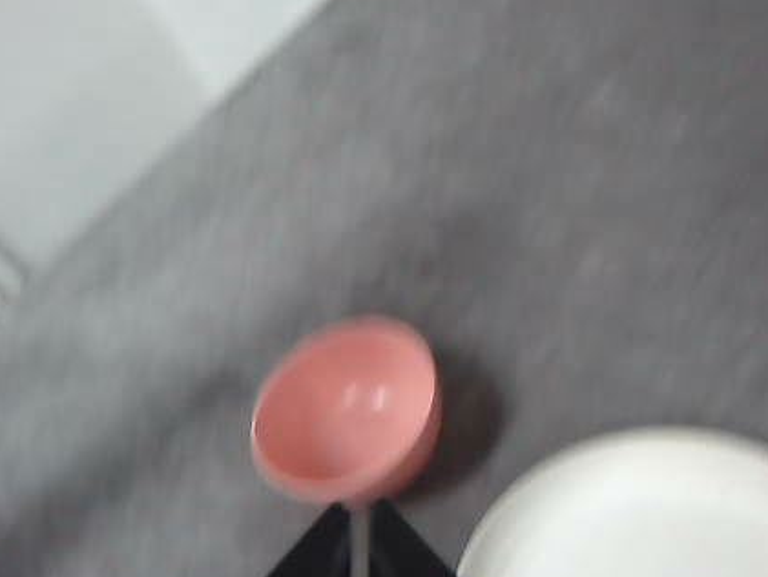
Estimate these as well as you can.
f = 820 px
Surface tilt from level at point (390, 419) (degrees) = 17
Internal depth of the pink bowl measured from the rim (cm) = 5.0
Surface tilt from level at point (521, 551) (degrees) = 30
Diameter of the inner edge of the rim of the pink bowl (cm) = 10.8
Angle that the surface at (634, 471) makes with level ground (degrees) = 26
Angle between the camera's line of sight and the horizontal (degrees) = 42
